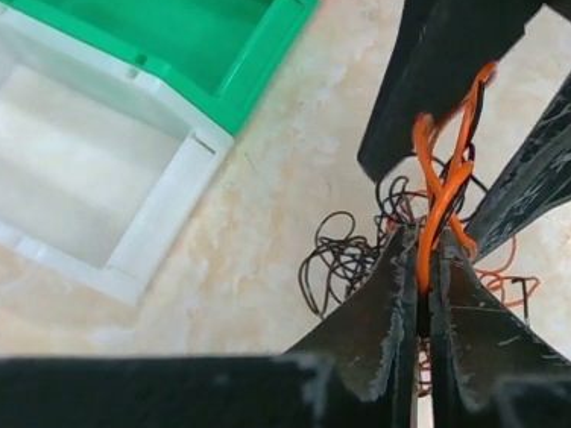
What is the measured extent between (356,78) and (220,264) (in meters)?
0.162

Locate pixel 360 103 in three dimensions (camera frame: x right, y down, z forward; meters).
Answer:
(0.055, -0.080, 0.472)

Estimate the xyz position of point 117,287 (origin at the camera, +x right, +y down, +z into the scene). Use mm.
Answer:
(-94, 42, 413)

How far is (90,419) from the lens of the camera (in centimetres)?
3.7

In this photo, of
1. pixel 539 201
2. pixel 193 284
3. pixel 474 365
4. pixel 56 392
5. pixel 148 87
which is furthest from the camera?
pixel 193 284

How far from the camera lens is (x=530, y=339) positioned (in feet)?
0.285

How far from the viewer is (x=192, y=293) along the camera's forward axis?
44.9 cm

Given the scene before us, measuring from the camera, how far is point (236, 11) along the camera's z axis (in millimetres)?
496

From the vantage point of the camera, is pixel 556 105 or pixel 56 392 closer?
pixel 56 392

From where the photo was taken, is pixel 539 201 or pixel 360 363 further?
pixel 539 201

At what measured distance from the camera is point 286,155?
0.467m

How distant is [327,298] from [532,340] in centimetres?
35.4

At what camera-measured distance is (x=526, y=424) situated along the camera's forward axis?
38mm

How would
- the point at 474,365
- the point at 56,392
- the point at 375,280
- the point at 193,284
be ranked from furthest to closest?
the point at 193,284, the point at 375,280, the point at 474,365, the point at 56,392

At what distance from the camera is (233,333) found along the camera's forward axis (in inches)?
17.33

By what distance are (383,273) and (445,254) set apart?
1.8 centimetres

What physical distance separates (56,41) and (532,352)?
390 millimetres

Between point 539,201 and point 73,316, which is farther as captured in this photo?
point 73,316

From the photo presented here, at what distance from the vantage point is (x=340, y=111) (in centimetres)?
47.1

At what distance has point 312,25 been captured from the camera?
49.1 cm

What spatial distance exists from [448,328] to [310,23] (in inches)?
16.90

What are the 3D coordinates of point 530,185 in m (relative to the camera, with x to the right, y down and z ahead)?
(0.060, -0.007, 0.153)

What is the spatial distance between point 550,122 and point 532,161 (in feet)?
0.035
